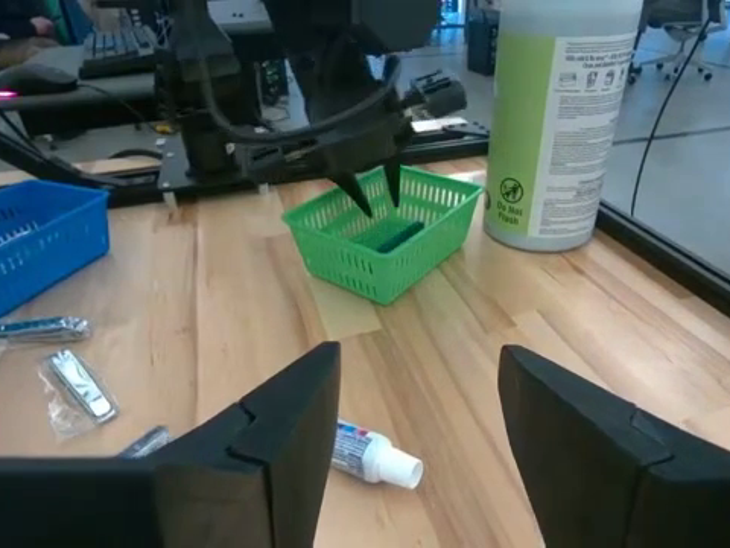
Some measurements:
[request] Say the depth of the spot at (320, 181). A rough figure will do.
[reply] 0.62 m
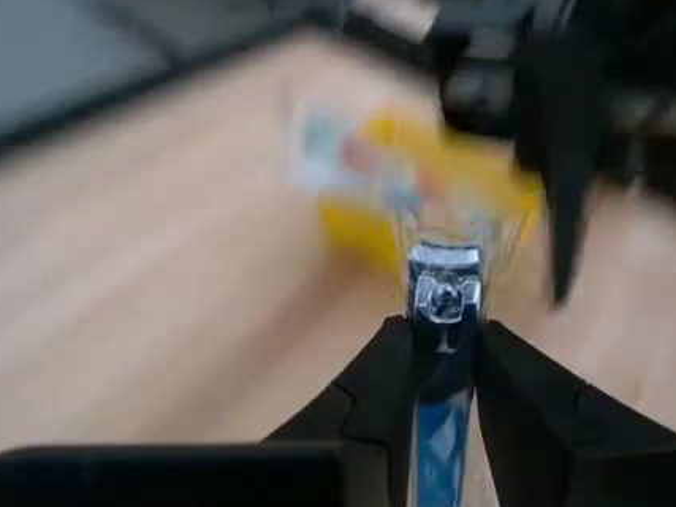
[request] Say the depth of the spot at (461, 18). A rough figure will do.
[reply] 0.18 m
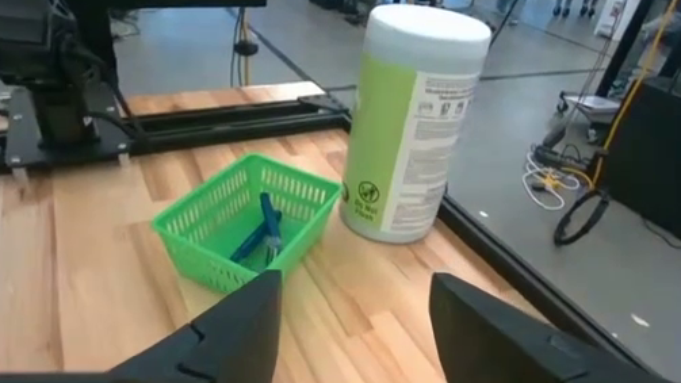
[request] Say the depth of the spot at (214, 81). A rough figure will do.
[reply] 2.78 m
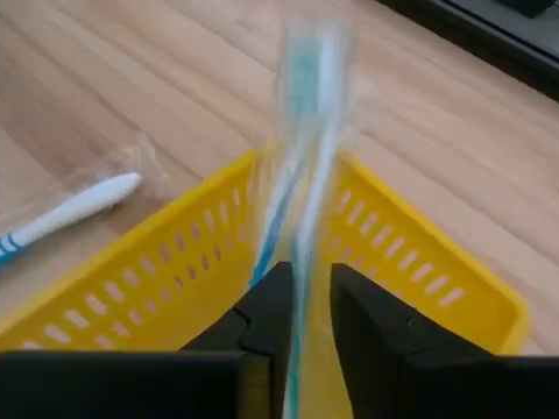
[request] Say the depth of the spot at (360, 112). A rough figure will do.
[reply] 0.24 m
